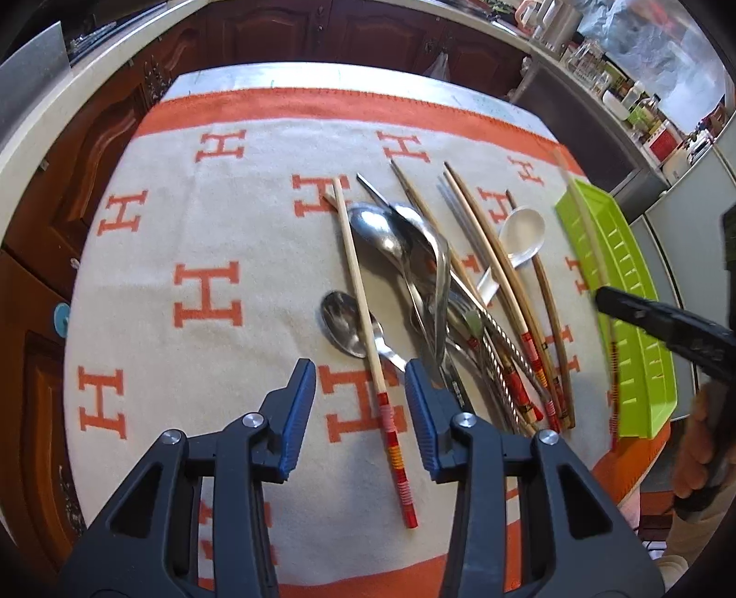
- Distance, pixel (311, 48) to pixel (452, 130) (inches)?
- around 26.8 inches
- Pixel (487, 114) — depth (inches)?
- around 13.8 inches
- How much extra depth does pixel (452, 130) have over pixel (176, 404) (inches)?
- around 6.3 inches
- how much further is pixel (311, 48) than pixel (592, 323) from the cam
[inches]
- around 14.4 inches
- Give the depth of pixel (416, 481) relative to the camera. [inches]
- around 5.6 inches
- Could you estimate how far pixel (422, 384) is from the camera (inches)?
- around 3.9 inches
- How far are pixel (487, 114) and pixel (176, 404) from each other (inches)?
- around 20.2 inches
